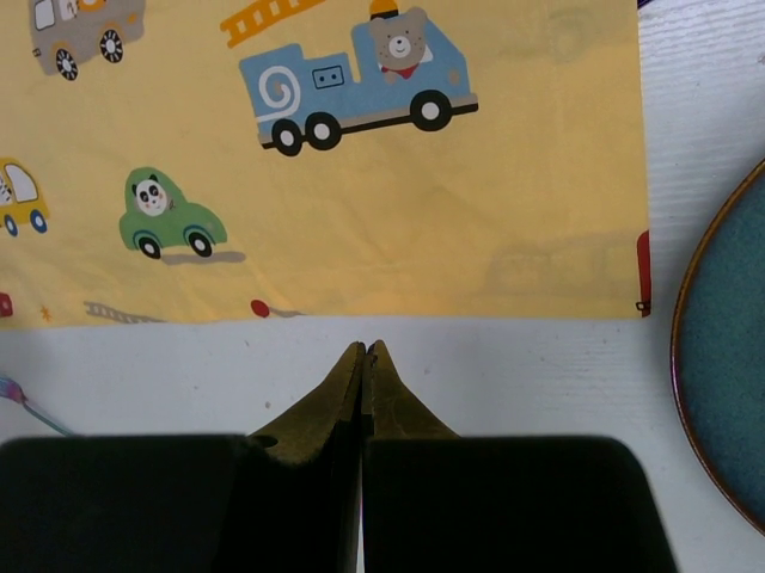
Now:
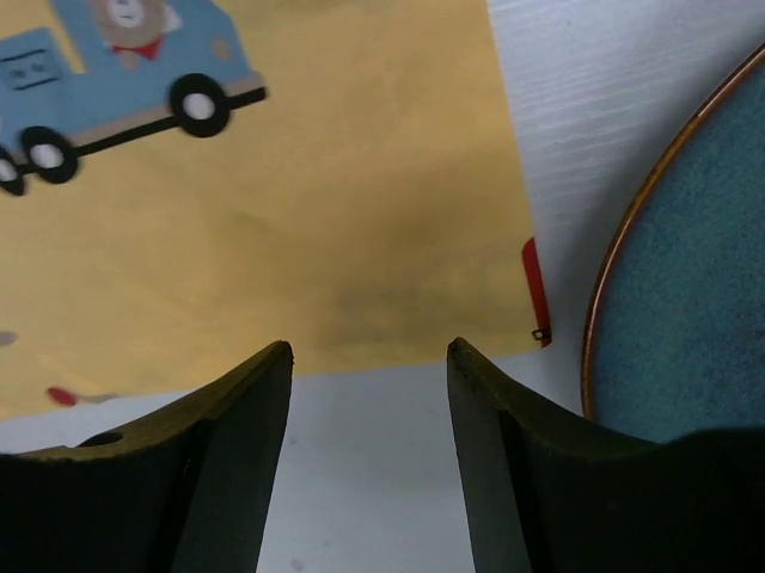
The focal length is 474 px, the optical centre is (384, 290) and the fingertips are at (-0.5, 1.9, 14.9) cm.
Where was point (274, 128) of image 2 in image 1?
[476, 131]
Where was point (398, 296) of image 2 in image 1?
[537, 262]
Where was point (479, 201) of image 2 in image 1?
[612, 199]
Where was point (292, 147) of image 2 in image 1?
[485, 145]
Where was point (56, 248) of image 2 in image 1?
[304, 195]
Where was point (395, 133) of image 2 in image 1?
[558, 144]
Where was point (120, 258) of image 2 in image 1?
[344, 207]
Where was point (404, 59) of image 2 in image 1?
[575, 95]
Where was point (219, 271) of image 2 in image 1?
[410, 227]
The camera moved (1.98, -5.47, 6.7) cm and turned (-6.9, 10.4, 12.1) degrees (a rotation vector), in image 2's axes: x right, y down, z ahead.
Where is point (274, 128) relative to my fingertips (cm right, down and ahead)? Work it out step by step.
In image 1: (476, 131)
Lens distortion: small
With the camera's turn undone = (476, 131) rotated by (6.9, -10.4, -12.1) degrees = (349, 60)
Shift in x = 349 − 274 = 75 px
Pixels from centre = 349 − 384 = -35 px
Depth = (focal length × move right − pixels from centre × move ahead) / shift = (474 × 1.98 − (-35) × 6.7) / 75 = (938.52 − (-234.5)) / 75 = 1173.02 / 75 = 15.6 cm
Right of the camera = (x − centre x) × depth / focal length = (274 − 384) × 15.6 / 474 = -3.6 cm
Down from the camera = (y − centre y) × depth / focal length = (128 − 290) × 15.6 / 474 = -5.3 cm
From the fingertips = (right, down, depth) − fingertips = (-3.6, -5.3, 15.6) − (-0.5, 1.9, 14.9) = (-3.1, -7.2, 0.7) cm
Is that point where the fingertips would close? no
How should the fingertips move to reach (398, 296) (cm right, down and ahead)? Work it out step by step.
In image 1: (537, 262)
Lens distortion: small
With the camera's turn undone = (537, 262) rotated by (6.9, -10.4, -12.1) degrees = (434, 184)
Shift in y = 184 − 296 = -112 px
Pixels from centre = 184 − 290 = -106 px
Depth = (focal length × move down − pixels from centre × move ahead) / shift = (474 × (-5.47) − (-106) × 6.7) / (-112) = (-2592.78 − (-710.2)) / (-112) = -1882.58 / (-112) = 16.8 cm
Right of the camera = (x − centre x) × depth / focal length = (398 − 384) × 16.8 / 474 = 0.5 cm
Down from the camera = (y − centre y) × depth / focal length = (296 − 290) × 16.8 / 474 = 0.2 cm
From the fingertips = (right, down, depth) − fingertips = (0.5, 0.2, 16.8) − (-0.5, 1.9, 14.9) = (1.0, -1.7, 1.9) cm
Is that point where the fingertips would close? no
